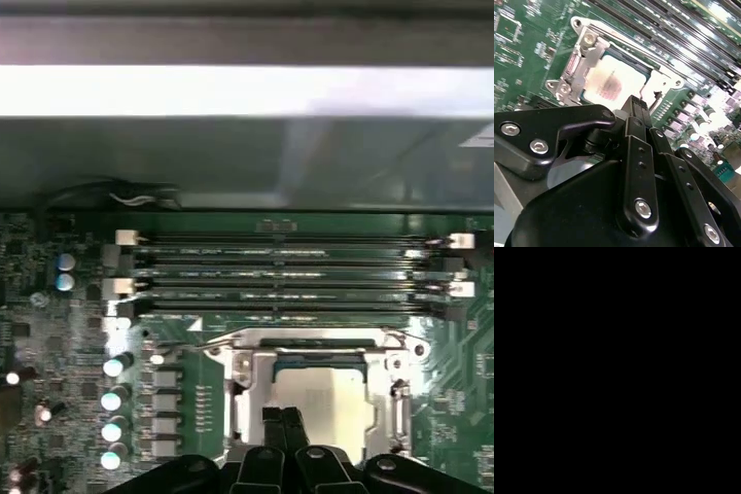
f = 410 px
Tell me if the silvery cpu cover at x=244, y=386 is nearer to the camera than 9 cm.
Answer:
Nope.
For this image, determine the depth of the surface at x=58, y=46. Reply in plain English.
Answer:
4 cm or so.
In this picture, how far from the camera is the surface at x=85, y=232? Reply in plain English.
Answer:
19 cm.
